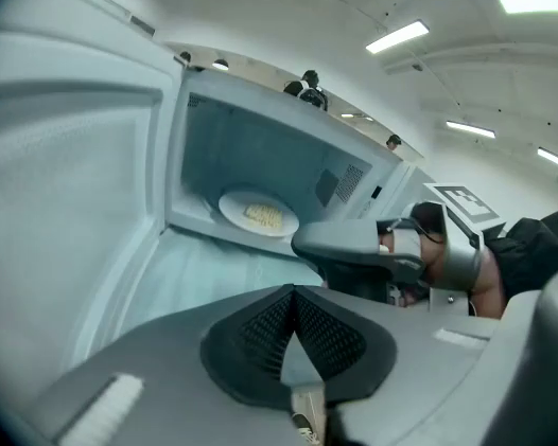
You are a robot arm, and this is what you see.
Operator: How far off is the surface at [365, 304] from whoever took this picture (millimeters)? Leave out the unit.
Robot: 69
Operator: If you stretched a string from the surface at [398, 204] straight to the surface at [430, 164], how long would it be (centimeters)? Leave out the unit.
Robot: 602.9
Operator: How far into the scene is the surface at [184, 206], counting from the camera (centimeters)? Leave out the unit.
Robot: 24.6
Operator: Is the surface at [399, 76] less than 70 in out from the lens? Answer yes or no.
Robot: no
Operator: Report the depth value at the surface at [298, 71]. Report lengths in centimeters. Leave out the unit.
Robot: 248.6
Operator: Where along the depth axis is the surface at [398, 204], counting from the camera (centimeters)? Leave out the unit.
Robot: 20.4
